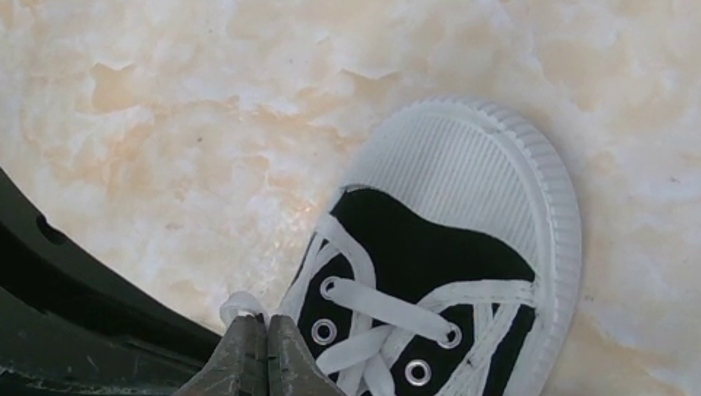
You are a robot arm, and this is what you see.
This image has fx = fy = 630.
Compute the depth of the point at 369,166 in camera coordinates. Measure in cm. 23.6 cm
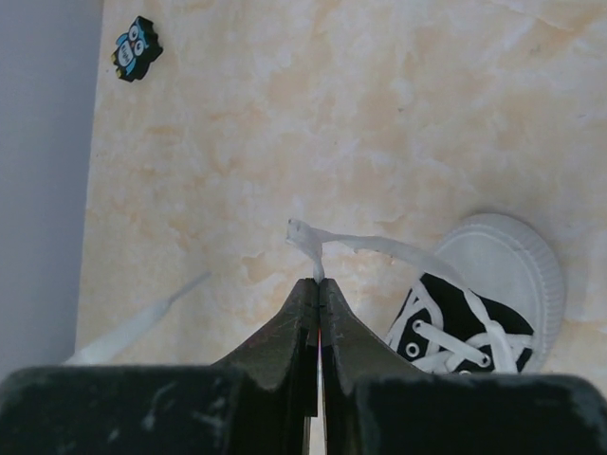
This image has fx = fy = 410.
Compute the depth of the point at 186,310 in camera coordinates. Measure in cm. 47.0 cm
